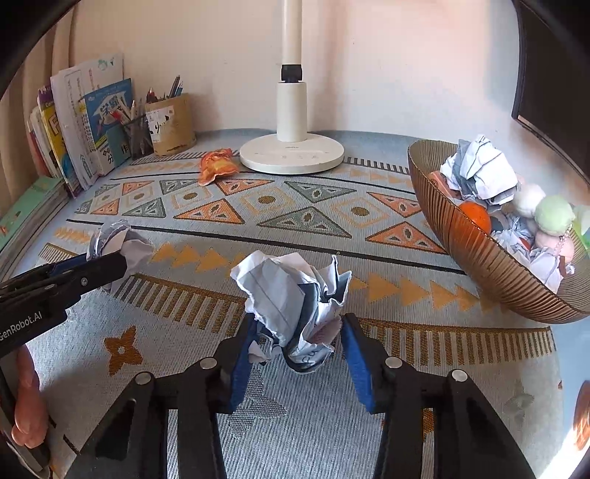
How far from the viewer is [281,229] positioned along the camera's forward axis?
0.671ft

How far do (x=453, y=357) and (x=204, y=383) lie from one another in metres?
0.150

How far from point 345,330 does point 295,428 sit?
0.200 ft

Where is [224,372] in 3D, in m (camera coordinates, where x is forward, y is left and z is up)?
(0.071, 0.026, -0.040)

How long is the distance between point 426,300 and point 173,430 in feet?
0.634

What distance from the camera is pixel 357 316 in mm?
145

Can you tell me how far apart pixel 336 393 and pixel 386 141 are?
1.325ft

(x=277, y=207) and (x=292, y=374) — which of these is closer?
(x=292, y=374)

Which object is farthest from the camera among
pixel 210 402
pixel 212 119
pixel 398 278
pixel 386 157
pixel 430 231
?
pixel 212 119

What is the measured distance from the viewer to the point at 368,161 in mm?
319

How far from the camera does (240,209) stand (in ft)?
0.745

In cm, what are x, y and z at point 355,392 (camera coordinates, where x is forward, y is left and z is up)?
(11.1, -3.2, -7.4)

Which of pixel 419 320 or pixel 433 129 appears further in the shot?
pixel 433 129

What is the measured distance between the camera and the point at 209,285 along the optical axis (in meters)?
0.162

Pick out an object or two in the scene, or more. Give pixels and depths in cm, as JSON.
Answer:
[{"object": "ribbed copper bowl", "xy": [479, 251], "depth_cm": 10.5}]

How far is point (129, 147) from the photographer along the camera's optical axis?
1.298ft

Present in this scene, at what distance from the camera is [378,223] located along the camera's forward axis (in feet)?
0.697

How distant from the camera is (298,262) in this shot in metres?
0.105
